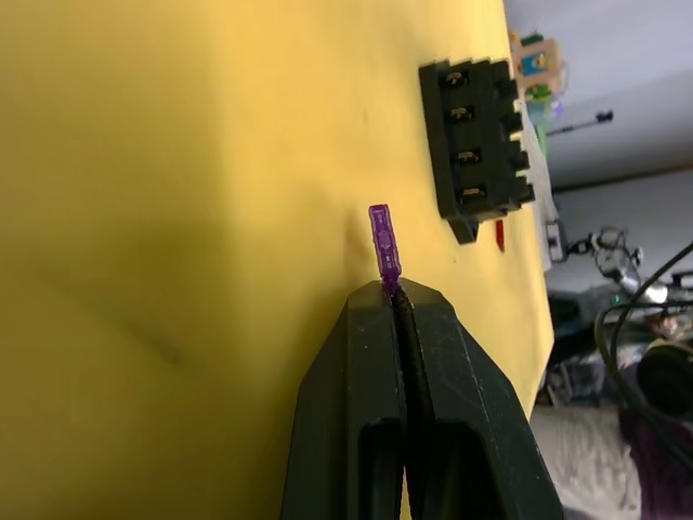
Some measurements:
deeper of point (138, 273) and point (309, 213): Point (309, 213)
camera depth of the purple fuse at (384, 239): 9 cm
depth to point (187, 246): 7 cm
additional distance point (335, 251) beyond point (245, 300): 3 cm
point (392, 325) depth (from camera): 7 cm
